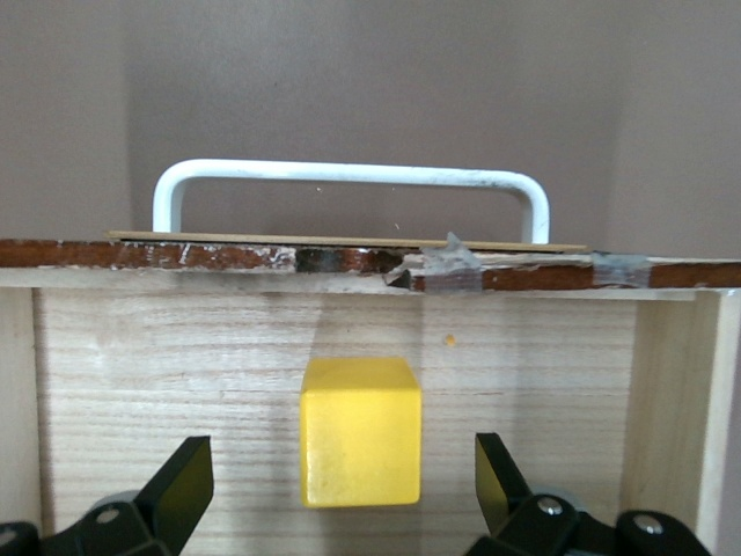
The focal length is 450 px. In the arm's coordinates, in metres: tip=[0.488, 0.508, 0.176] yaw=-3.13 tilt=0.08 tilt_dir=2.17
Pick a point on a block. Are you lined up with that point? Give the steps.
Block: pixel (359, 431)
Where the gripper would land: (344, 427)
Gap right in the picture ≈ 0.006 m
Gap up in the picture ≈ -0.002 m
Picture right, in the arm's axes = (cos(yaw), sin(yaw)) = (cos(-3.13), sin(-3.13)) = (-1.000, -0.012)
Picture up, in the arm's axes = (-sin(yaw), cos(yaw)) = (0.012, -1.000)
Move = gap right * picture right + gap up * picture up = 0.006 * (-1.000, -0.012) + (-0.002) * (0.012, -1.000) = (-0.006, 0.002) m
Target = tip + move = (0.488, 0.508) + (-0.006, 0.002) = (0.482, 0.510) m
Length of the move = sqrt((-0.006)^2 + 0.002^2) = 0.006 m
Lined up (within 0.02 m)? 0.006 < 0.02, so yes
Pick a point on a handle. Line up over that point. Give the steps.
Handle: pixel (347, 177)
Where the gripper would land: (344, 427)
Gap right in the picture ≈ 0.003 m
Gap up in the picture ≈ 0.096 m
Picture right, in the arm's axes = (cos(yaw), sin(yaw)) = (cos(-3.13), sin(-3.13)) = (-1.000, -0.012)
Picture up, in the arm's axes = (-sin(yaw), cos(yaw)) = (0.012, -1.000)
Move = gap right * picture right + gap up * picture up = 0.003 * (-1.000, -0.012) + 0.096 * (0.012, -1.000) = (-0.002, -0.096) m
Target = tip + move = (0.488, 0.508) + (-0.002, -0.096) = (0.486, 0.412) m
Length of the move = sqrt((-0.002)^2 + (-0.096)^2) = 0.096 m
Lined up already (within 0.02 m)? 0.096 >= 0.02, so no
